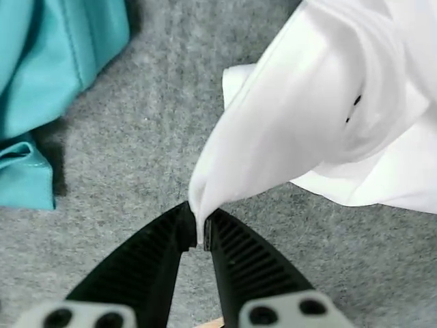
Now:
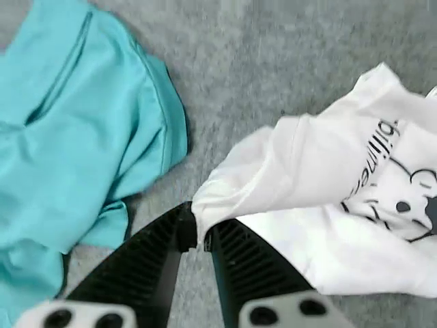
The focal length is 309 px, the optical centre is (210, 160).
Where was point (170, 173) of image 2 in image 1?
[106, 77]
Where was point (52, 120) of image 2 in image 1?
out of view
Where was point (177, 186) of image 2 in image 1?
[126, 101]
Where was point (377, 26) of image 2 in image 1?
out of view
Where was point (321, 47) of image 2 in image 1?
out of view
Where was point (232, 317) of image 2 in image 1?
on the gripper
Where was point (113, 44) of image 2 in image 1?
out of view
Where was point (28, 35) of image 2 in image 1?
out of view
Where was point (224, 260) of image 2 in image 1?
on the gripper
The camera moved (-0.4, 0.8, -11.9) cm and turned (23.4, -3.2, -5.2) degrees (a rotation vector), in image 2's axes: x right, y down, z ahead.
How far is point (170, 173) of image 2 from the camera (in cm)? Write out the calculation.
Same point in image 1: (106, 77)
Lens distortion: small
Without the rotation = (106, 77) rotated by (-23.4, 3.2, 5.2) degrees = (130, 198)
Shift in x = 130 - 170 = -40 px
Pixels from centre = 130 - 210 = -80 px
Depth = (focal length · move right - pixels from centre · move ahead) / shift = (309 · (-0.4) - (-80) · (-11.9)) / (-40) = (-123.6 - 952) / (-40) = -1075.6 / (-40) = 26.9 cm
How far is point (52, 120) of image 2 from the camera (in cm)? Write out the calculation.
Same point in image 1: out of view, so can't triangulate
Estimated depth ≈ 24.9 cm
